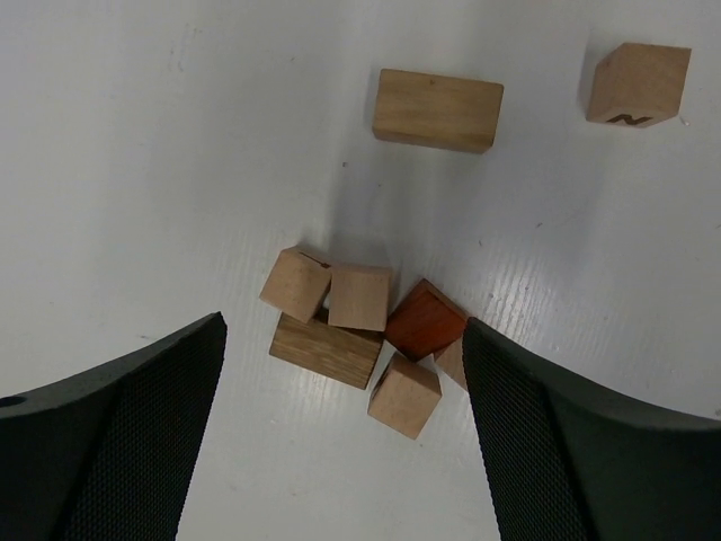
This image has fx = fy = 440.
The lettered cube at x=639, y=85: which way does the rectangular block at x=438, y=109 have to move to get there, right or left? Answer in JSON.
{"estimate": "right"}
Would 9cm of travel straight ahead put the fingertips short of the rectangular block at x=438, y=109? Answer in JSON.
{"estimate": true}
